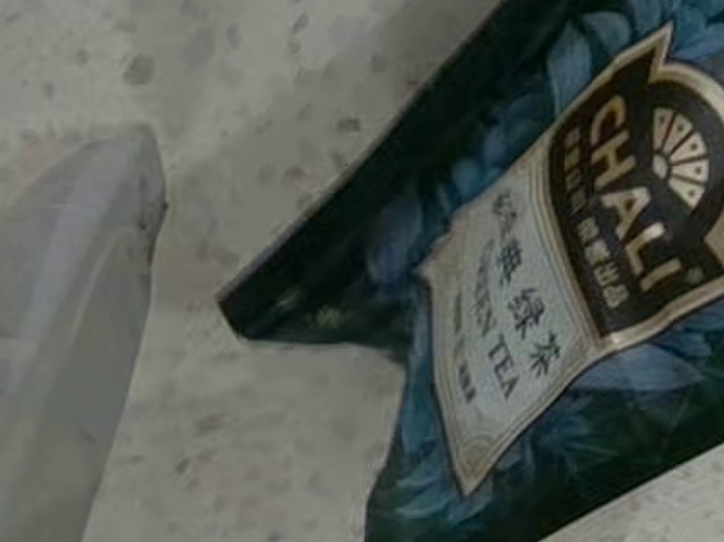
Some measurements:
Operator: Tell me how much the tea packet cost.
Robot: Can't tell from the photo.
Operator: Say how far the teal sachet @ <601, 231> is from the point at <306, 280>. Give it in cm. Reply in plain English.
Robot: About 4.0 centimeters apart.
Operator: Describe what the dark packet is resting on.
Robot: The dark packet is lying on a pale grey speckled surface.
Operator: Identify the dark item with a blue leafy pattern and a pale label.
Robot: It is a packet of CHALI green tea.
